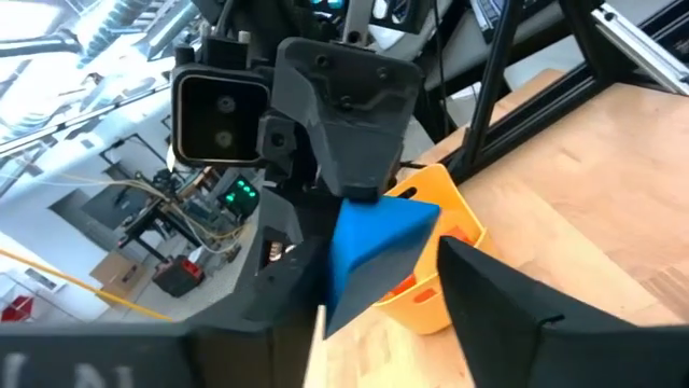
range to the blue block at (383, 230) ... 9 cm
